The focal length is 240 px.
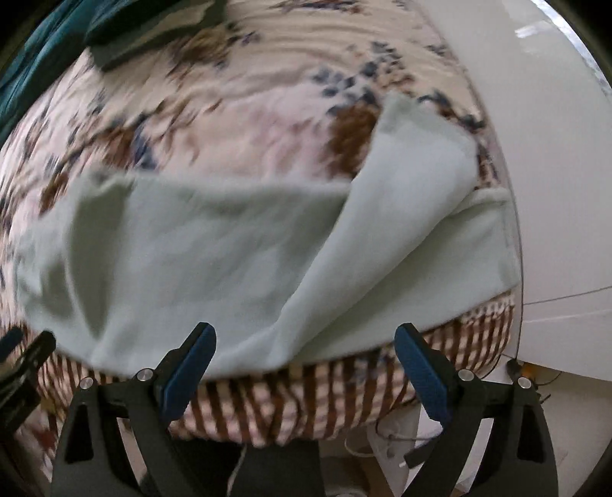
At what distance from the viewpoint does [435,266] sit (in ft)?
0.746

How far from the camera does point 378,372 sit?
224 millimetres

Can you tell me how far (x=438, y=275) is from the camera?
0.227m

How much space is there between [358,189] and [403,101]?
141 mm

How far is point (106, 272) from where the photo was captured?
182mm

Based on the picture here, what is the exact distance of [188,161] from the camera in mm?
197

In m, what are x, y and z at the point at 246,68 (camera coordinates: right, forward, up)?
(-0.065, 0.199, 0.218)

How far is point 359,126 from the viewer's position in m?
0.221

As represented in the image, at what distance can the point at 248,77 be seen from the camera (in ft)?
0.658

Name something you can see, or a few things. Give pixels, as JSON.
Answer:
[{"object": "white wall", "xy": [554, 172]}]

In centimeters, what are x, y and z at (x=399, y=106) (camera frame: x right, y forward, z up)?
(11.1, 21.5, 17.6)

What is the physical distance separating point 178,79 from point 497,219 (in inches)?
17.51

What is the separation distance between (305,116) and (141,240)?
0.204 m

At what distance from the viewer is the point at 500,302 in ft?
0.816

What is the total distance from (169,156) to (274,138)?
0.109 metres
